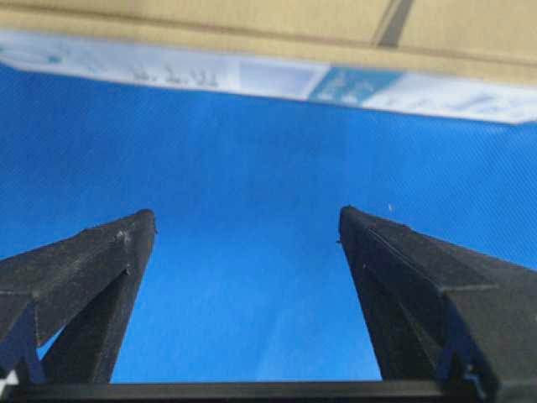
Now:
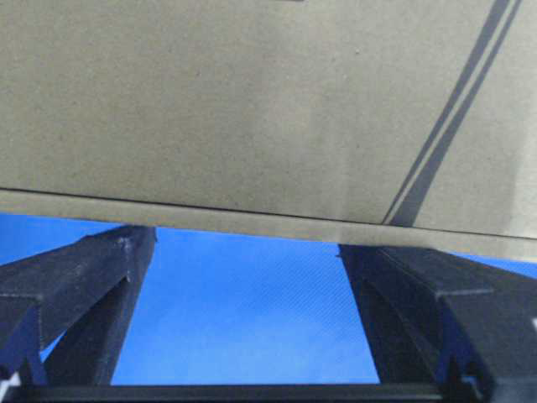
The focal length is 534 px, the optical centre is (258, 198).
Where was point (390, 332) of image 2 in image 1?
on the gripper
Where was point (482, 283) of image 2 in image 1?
on the gripper
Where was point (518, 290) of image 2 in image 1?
on the gripper
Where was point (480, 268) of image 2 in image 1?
on the gripper
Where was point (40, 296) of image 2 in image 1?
on the gripper
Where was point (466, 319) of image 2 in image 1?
on the gripper
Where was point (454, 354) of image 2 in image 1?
on the gripper
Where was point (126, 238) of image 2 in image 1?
on the gripper
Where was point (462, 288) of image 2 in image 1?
on the gripper
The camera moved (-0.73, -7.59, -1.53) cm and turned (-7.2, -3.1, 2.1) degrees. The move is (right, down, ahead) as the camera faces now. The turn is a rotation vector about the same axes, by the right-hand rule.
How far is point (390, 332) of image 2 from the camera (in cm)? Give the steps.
In image 1: it moves with the camera, so can't triangulate
Depth ≈ 13.2 cm
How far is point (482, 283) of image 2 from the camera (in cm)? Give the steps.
In image 1: it moves with the camera, so can't triangulate
Depth ≈ 10.0 cm
